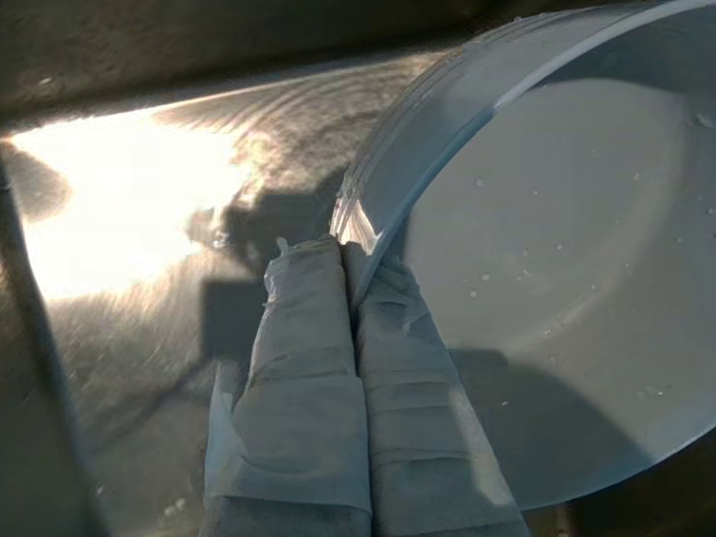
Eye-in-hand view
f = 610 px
Camera distance of the spot at pixel 167,370, in meters? Answer in JSON. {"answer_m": 0.442}
From where this photo was taken, how far away is the spot at pixel 685,472, in meters? Answer in JSON. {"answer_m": 0.429}
Distance of the spot at pixel 75,289 relative to the spot at pixel 261,225, in meters? Answer in JSON. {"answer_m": 0.144}
Does the spot at pixel 221,110 fall at a range of less than 0.3m from the camera? Answer in JSON. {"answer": false}
From where this photo was taken, how far away is the spot at pixel 75,289, in meters? Answer in JSON. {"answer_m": 0.417}
Tell me the distance from the camera to the spot at pixel 261,225. Use meters. Answer in JSON. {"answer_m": 0.458}
